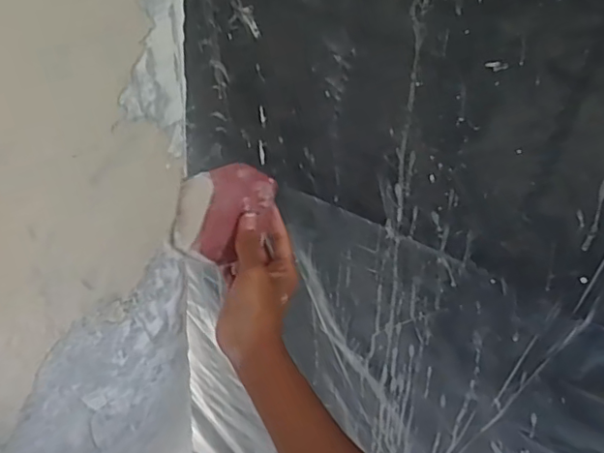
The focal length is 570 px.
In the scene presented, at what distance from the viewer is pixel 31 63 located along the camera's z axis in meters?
0.346

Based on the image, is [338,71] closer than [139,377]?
Yes

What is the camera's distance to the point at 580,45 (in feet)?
1.130

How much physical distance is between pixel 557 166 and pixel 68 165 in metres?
0.337

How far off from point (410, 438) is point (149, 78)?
54.7 centimetres

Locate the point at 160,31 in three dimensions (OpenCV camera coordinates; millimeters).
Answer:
(-103, -142, 417)

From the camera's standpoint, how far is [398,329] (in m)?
0.613

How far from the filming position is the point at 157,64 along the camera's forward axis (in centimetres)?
42.6

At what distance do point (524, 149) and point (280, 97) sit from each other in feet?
0.734

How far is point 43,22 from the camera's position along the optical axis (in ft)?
1.125

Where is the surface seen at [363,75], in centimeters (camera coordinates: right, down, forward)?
(5.0, -12.2, 45.6)

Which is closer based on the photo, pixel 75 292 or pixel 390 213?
pixel 75 292

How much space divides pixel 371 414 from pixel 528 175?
45.4cm

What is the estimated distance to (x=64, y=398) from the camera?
0.471 m

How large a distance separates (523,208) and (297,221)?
0.255m

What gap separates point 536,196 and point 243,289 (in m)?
0.257

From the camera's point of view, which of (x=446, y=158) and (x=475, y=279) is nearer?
(x=446, y=158)

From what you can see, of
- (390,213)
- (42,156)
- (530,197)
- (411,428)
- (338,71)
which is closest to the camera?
(42,156)

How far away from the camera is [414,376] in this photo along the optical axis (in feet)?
2.114

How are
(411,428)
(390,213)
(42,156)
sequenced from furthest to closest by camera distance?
(411,428) > (390,213) > (42,156)

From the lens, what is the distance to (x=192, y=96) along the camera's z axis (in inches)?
22.04

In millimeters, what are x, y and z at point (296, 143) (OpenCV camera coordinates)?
(-5, -80, 546)

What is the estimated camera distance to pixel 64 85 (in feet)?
1.208
